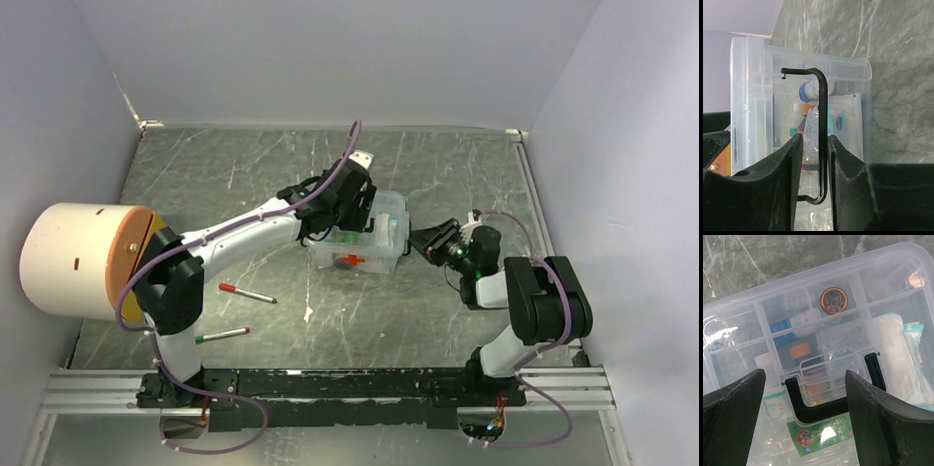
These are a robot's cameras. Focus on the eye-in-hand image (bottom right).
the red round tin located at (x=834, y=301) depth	16.7 centimetres
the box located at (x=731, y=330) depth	15.7 centimetres
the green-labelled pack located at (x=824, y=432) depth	16.3 centimetres
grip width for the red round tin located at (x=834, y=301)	2.4 centimetres
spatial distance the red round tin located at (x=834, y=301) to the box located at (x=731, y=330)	9.2 centimetres
